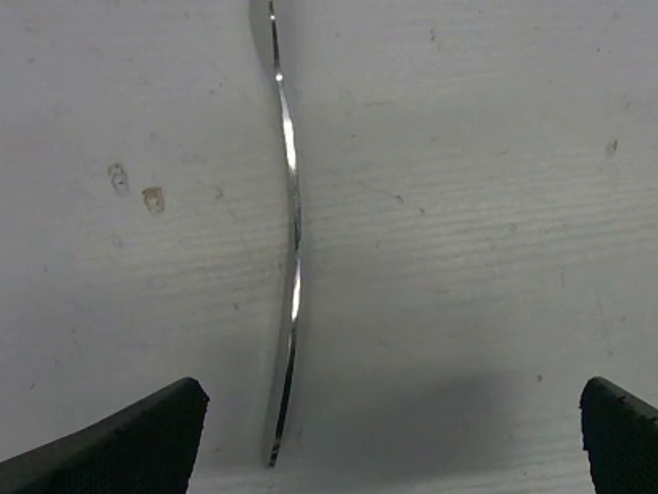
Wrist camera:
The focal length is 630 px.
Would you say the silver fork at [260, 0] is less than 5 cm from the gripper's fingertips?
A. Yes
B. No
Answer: B
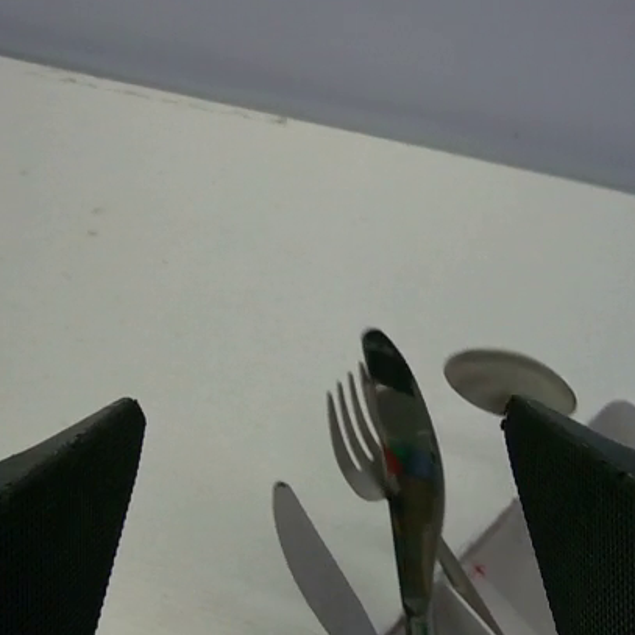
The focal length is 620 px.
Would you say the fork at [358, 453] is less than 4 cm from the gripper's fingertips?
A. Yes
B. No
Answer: B
